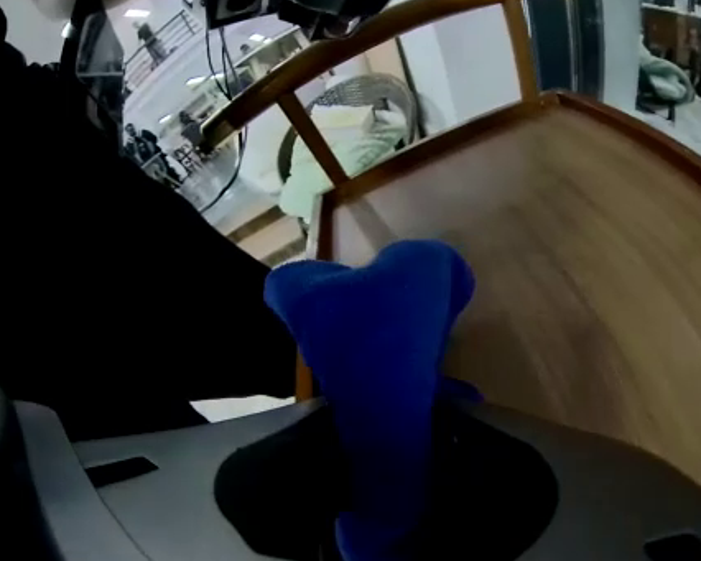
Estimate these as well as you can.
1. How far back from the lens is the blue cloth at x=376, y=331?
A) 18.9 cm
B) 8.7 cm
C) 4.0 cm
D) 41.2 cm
B
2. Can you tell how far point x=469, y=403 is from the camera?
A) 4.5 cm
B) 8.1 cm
B
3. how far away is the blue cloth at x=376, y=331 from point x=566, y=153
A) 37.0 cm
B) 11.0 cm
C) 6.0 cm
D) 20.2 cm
D
